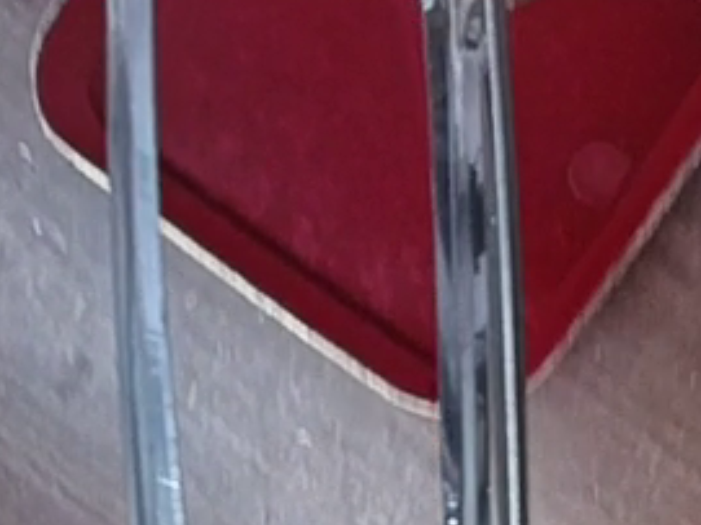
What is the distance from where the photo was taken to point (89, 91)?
247 mm

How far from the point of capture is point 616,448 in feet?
0.741

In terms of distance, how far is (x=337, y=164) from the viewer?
236 millimetres

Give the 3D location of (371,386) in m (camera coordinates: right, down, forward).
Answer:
(0.006, 0.034, 0.239)

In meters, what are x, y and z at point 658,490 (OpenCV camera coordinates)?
(0.084, 0.062, 0.224)

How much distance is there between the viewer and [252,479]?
0.811ft

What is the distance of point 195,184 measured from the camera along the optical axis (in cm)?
24.5

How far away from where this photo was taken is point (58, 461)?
261mm

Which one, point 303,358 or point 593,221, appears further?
point 303,358

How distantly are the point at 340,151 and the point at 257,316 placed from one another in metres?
0.051

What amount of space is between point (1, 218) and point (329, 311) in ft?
0.366

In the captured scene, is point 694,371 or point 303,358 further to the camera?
point 303,358

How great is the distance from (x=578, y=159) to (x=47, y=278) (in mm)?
159

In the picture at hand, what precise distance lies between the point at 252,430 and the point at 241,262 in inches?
1.98

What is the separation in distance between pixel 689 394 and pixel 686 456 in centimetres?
1.7

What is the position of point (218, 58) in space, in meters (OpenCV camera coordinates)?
(-0.037, -0.058, 0.242)

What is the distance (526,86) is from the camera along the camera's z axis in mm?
225

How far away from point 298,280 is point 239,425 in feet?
0.153

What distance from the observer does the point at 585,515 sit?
0.228 meters

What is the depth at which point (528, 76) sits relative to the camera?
0.737ft
